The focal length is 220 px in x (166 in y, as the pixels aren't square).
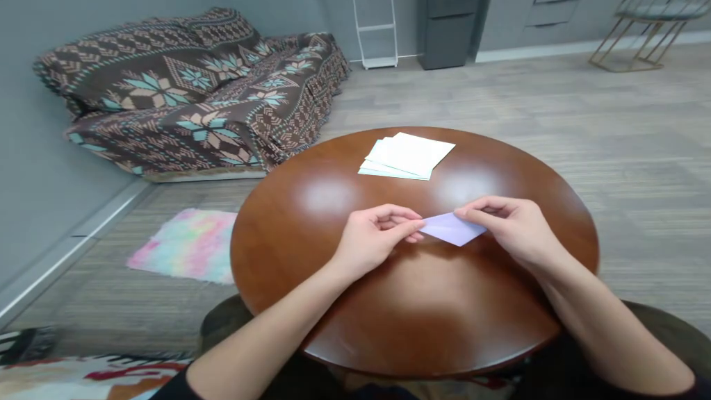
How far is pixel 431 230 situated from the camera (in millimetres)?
269

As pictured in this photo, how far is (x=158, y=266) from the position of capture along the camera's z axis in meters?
1.183

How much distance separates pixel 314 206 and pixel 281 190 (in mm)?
96

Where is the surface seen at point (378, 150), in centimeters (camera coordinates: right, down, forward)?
(5.4, -15.0, 49.1)

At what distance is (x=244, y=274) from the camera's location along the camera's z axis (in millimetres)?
350

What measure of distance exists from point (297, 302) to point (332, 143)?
17.68 inches

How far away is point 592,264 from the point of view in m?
0.254

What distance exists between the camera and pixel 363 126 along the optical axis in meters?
1.721

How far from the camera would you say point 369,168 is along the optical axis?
45.9cm

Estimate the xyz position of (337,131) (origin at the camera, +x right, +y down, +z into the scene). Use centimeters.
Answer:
(-14.2, -73.9, 177.5)

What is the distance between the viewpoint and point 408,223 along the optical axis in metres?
0.263

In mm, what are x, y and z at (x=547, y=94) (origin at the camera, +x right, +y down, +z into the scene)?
(1769, -1301, 1762)

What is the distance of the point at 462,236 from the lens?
0.257 meters

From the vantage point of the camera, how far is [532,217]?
21.3 centimetres

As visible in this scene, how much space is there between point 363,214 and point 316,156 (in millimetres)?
325
